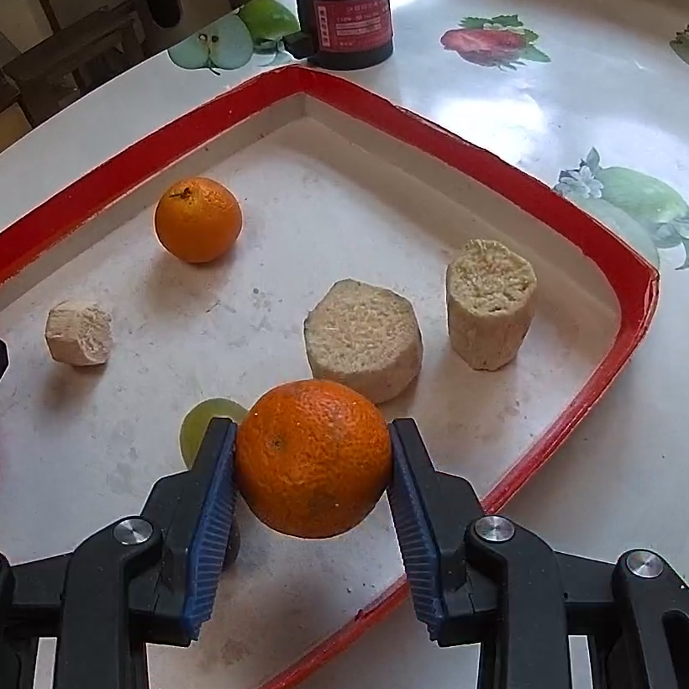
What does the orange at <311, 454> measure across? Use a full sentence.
The width across the orange at <311, 454> works out to 33 millimeters.
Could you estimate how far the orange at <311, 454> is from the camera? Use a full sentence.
The picture puts the orange at <311, 454> at a depth of 101 millimeters.
